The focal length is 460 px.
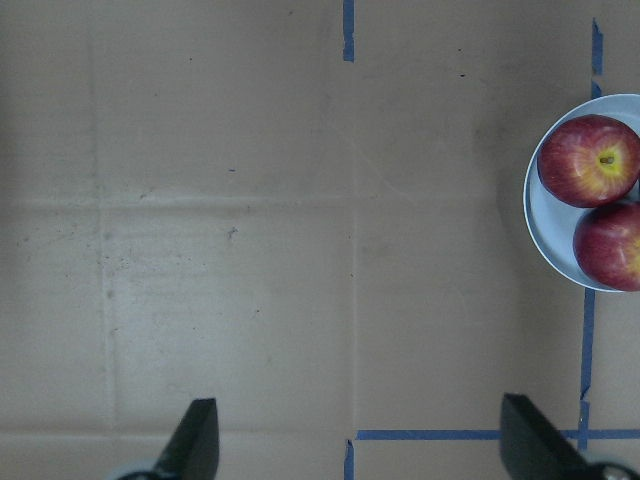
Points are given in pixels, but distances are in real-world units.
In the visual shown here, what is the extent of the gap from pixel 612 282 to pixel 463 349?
0.147 m

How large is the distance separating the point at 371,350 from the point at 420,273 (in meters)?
0.092

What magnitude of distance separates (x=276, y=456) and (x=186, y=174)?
0.989 ft

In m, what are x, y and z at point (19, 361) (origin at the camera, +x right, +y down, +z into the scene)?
(-0.310, 0.123, 0.475)

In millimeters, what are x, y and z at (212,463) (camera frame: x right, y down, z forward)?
(-33, 67, 140)

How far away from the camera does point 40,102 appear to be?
45.1 cm

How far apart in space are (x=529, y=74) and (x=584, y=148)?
10.5 cm

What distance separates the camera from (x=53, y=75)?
17.64 inches

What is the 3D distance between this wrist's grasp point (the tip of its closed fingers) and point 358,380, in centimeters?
32.1

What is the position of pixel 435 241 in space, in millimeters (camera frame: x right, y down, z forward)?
(112, 0, 456)

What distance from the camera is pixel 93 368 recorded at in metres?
0.474

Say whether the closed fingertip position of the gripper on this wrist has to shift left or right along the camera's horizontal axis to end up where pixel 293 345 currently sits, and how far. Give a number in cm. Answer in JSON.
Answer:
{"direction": "left", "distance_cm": 4.0}

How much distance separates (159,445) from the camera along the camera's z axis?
48.0 cm

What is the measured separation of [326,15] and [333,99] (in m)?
0.078

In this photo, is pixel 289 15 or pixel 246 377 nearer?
pixel 289 15

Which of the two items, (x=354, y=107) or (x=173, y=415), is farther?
(x=173, y=415)

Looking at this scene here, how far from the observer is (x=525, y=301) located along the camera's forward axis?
0.460 m

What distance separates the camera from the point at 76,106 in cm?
45.1

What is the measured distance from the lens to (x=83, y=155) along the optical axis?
1.492 feet

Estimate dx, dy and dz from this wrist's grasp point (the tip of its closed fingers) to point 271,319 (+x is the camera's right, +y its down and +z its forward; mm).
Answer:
(-62, 20, 306)

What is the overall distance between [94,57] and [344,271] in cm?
31.9

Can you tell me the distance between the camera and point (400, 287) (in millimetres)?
461

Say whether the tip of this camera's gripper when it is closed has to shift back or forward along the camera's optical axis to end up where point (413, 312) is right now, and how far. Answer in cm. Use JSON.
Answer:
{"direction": "forward", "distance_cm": 30.2}

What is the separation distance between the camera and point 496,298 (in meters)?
0.460
